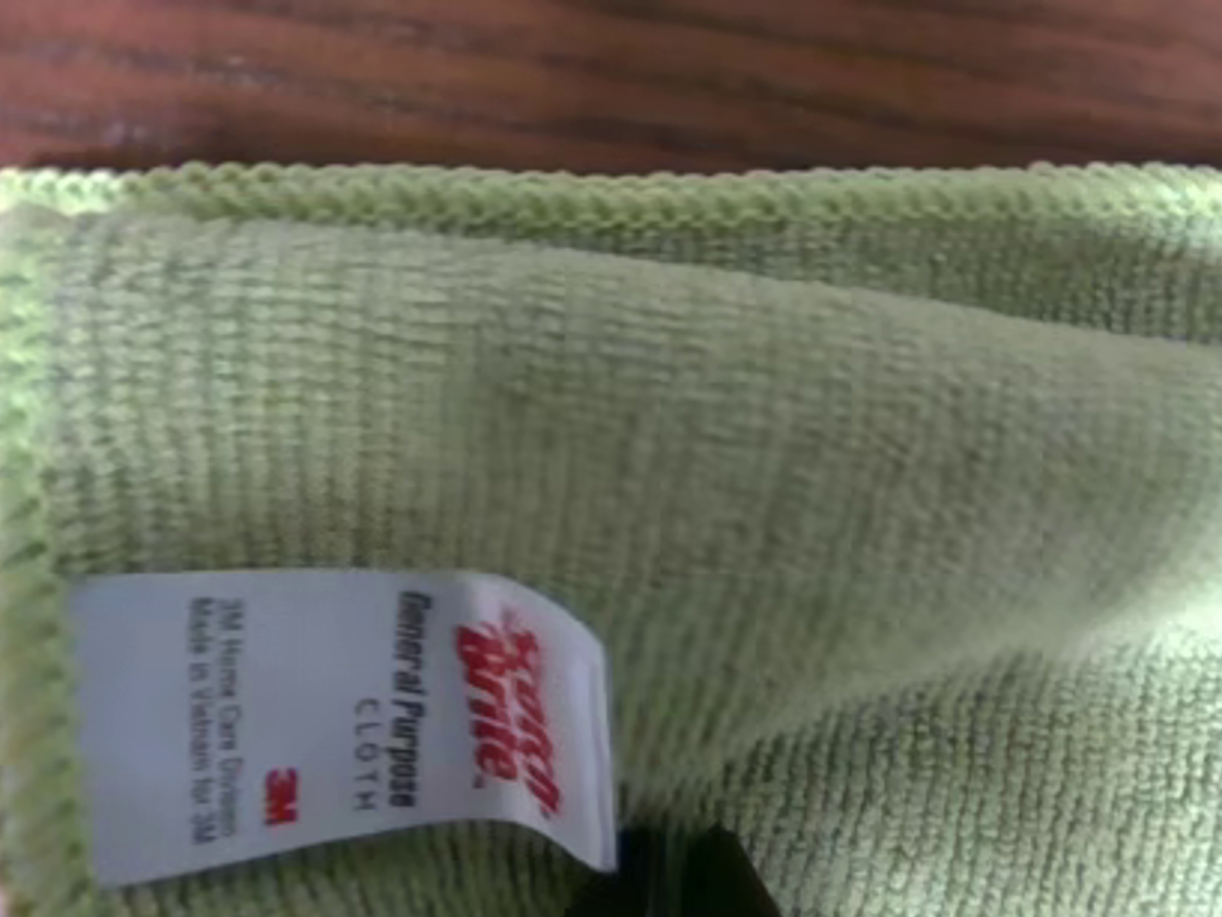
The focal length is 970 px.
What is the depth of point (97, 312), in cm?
7.6
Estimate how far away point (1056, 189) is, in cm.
9.4
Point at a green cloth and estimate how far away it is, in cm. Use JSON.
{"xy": [1050, 482], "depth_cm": 8.6}
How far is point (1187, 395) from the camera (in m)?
0.087
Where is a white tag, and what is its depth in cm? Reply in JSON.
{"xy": [318, 706], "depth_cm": 8.3}
